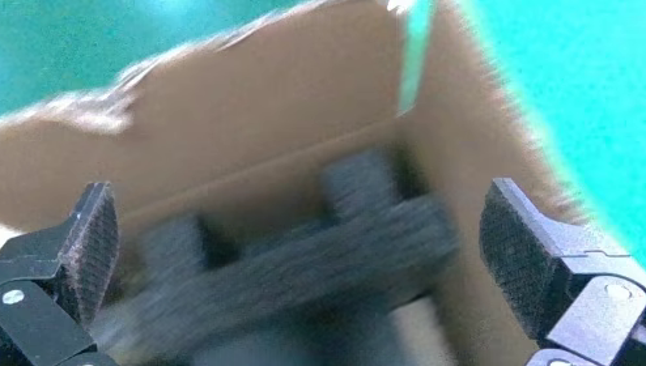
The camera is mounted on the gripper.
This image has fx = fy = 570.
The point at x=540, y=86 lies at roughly 425 millimeters from the camera.
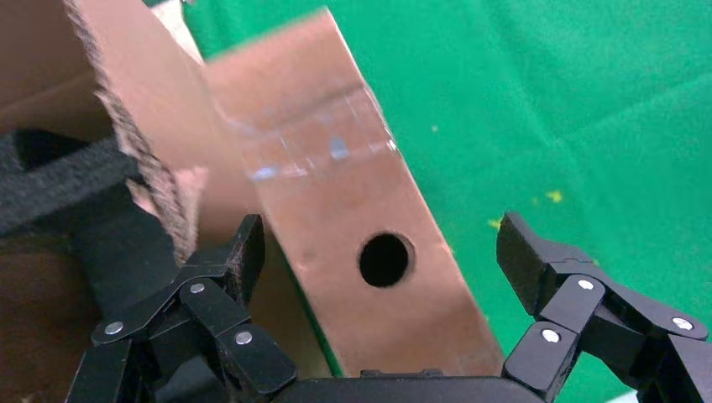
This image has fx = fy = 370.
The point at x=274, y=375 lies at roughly 77 millimeters from the camera.
